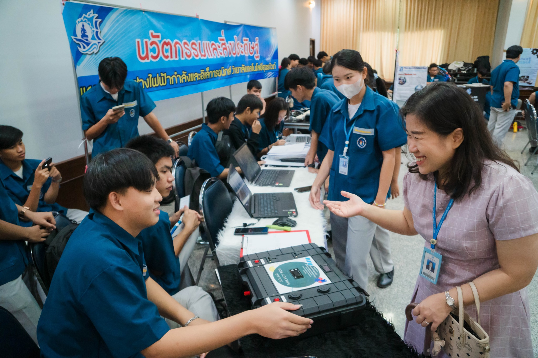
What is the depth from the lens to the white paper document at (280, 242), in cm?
147.4
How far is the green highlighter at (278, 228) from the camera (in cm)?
158.3
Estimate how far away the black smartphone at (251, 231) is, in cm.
156.4
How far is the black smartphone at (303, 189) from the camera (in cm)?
208.2
